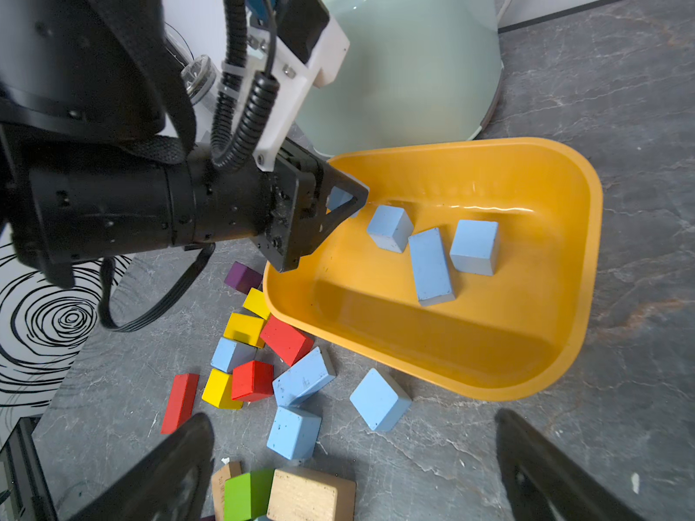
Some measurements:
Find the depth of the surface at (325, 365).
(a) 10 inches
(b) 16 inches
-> (a) 10 inches
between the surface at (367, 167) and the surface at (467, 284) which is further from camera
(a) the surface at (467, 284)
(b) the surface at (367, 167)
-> (b) the surface at (367, 167)
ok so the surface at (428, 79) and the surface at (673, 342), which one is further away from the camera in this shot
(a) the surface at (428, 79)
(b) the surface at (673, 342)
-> (a) the surface at (428, 79)
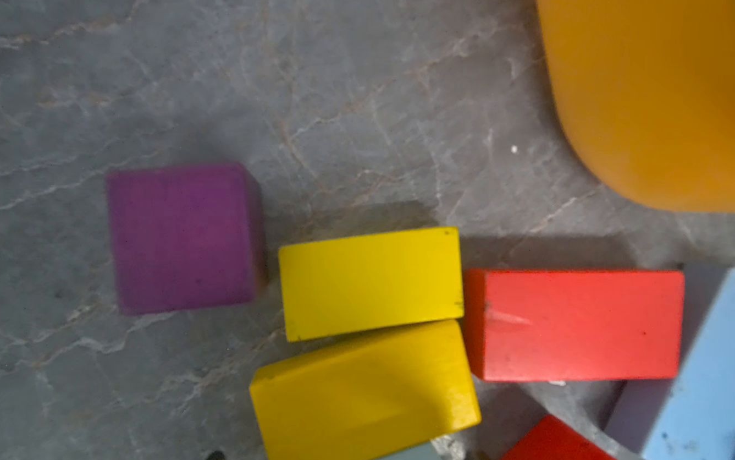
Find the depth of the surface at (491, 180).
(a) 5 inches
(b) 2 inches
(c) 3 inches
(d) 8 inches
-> (a) 5 inches
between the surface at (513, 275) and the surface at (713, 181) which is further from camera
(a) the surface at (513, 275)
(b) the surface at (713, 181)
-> (a) the surface at (513, 275)
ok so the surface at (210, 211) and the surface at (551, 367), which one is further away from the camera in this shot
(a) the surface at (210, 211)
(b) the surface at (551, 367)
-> (b) the surface at (551, 367)
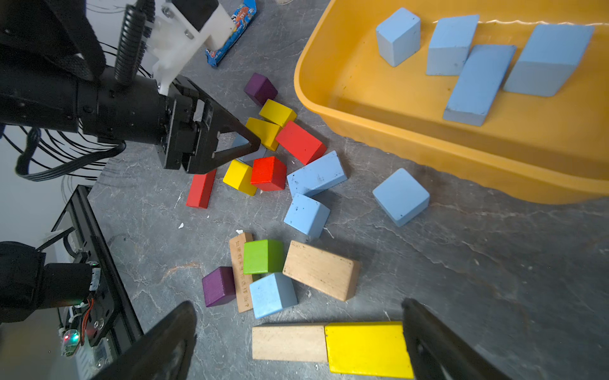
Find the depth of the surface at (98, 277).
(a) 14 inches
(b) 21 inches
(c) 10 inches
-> (a) 14 inches
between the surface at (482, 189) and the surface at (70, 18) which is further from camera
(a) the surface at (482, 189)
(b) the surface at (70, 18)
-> (a) the surface at (482, 189)
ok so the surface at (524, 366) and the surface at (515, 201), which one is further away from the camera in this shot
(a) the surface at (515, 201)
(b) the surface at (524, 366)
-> (a) the surface at (515, 201)
